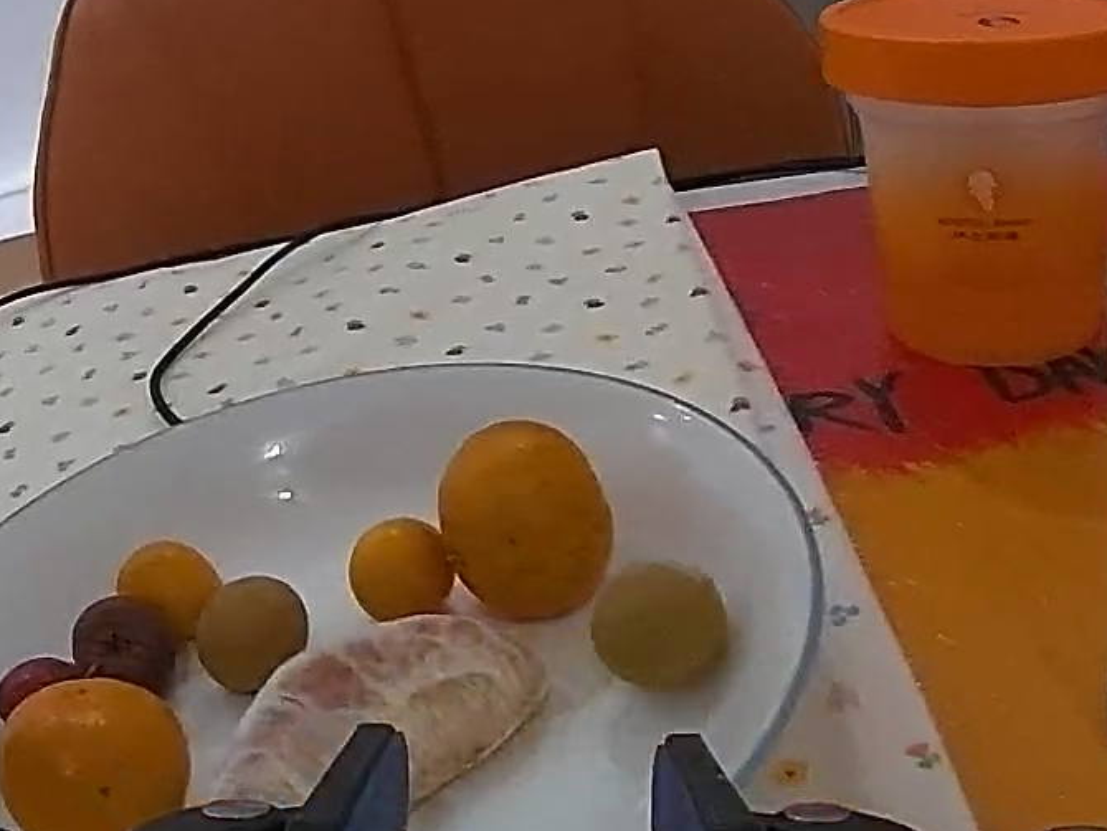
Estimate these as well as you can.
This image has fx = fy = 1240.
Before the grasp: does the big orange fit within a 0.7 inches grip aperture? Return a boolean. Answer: False
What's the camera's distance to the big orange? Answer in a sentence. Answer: It's roughly 10.6 inches from the lens.
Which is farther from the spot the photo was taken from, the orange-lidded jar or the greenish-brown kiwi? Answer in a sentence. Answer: The orange-lidded jar sits farther back.
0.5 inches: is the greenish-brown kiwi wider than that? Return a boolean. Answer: True
